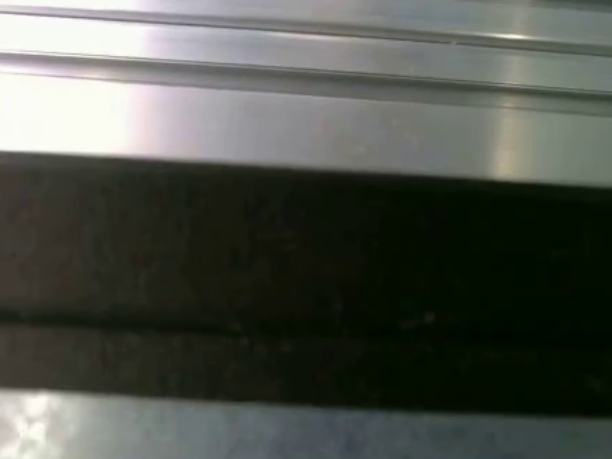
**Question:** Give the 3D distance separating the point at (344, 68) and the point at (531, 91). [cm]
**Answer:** 7 cm

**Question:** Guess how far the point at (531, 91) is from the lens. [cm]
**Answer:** 21 cm

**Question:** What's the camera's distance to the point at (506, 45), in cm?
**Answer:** 21 cm

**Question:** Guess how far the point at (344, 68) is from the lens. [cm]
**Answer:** 20 cm

